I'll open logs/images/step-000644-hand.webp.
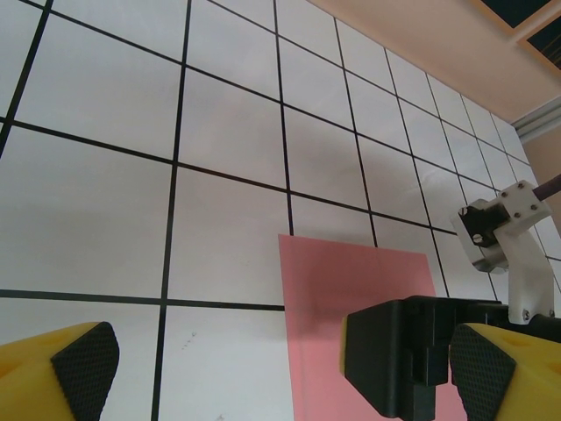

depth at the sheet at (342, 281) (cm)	29.6
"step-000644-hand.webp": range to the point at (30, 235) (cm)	18.7
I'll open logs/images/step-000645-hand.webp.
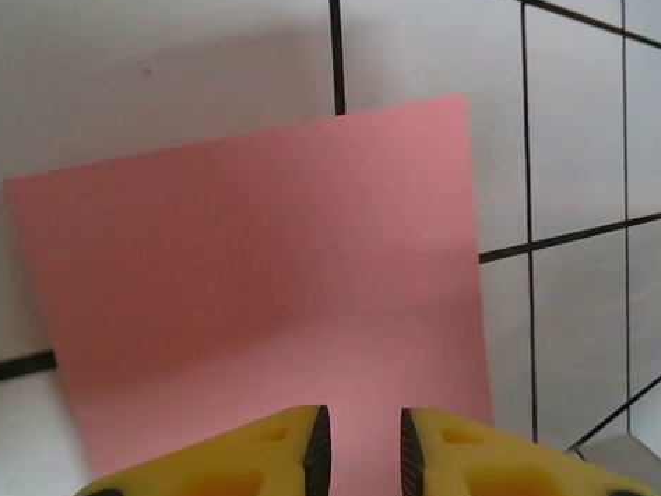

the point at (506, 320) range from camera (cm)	21.5
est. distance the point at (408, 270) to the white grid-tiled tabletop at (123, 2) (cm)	10.7
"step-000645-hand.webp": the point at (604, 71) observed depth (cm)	26.1
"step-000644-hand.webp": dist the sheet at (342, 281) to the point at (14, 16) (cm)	30.6
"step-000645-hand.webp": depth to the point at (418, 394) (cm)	18.1
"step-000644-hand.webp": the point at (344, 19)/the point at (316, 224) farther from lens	point at (344, 19)
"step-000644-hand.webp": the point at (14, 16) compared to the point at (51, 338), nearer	point at (51, 338)
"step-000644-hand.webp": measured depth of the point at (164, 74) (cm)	28.0
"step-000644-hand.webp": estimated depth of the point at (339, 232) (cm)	31.7
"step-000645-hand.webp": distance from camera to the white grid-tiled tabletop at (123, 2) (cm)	11.5
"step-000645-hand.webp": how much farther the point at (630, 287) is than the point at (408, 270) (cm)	12.1
